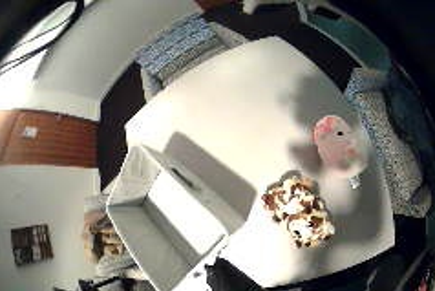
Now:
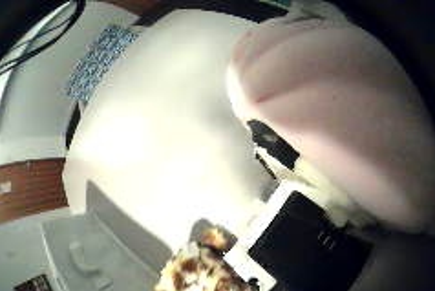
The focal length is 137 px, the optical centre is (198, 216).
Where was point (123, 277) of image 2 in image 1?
[217, 201]
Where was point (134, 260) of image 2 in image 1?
[218, 196]
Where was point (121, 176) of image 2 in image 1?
[225, 135]
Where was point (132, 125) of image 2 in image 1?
[244, 107]
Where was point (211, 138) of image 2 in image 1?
[299, 134]
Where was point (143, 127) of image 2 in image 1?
[254, 111]
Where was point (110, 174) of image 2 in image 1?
[211, 132]
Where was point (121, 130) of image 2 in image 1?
[232, 106]
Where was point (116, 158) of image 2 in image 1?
[221, 122]
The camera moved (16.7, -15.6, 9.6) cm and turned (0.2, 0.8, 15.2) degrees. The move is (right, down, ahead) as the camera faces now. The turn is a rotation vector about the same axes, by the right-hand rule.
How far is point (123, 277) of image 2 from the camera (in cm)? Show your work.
Match in image 1: (217, 201)
Lens distortion: too large to triangulate
Depth ≈ 22.1 cm
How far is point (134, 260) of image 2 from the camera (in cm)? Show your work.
Match in image 1: (218, 196)
Lens distortion: too large to triangulate
Depth ≈ 26.5 cm
